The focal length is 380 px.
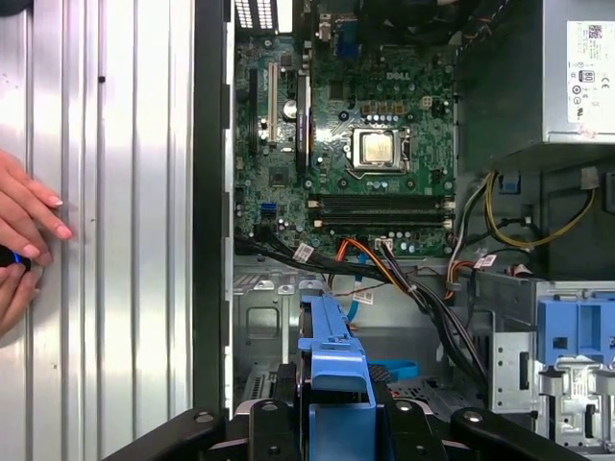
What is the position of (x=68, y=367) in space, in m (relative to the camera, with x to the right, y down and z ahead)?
(-0.269, 0.149, 0.427)

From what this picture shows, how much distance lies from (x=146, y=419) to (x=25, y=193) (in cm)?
28.2

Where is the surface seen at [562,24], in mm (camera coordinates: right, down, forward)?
(198, -163, 290)

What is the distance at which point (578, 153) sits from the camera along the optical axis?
0.320 m

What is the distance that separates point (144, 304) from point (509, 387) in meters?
0.369

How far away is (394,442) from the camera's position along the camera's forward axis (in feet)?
0.301

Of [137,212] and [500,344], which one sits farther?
[137,212]

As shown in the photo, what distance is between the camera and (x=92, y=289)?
1.410 feet

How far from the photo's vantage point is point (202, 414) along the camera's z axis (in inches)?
4.21

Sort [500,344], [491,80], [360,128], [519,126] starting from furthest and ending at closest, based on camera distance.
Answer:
[360,128] > [491,80] > [519,126] > [500,344]

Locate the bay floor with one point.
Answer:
[264, 322]

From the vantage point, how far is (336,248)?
1.366ft

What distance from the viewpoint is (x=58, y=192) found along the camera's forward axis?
42.8 cm

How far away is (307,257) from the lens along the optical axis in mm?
355

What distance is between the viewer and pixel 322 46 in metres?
0.425

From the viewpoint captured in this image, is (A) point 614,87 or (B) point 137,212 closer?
(A) point 614,87

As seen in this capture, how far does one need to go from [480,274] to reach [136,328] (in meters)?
0.372

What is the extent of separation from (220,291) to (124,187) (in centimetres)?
24.5
